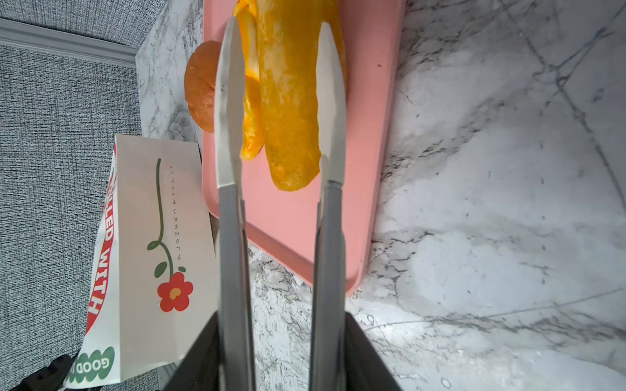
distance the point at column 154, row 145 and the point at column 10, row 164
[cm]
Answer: 46.8 cm
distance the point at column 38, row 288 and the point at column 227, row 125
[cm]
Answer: 79.1 cm
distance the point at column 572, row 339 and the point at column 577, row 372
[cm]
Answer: 1.4 cm
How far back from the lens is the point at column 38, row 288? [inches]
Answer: 21.7 in
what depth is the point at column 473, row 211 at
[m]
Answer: 0.154 m
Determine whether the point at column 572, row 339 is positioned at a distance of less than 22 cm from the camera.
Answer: yes
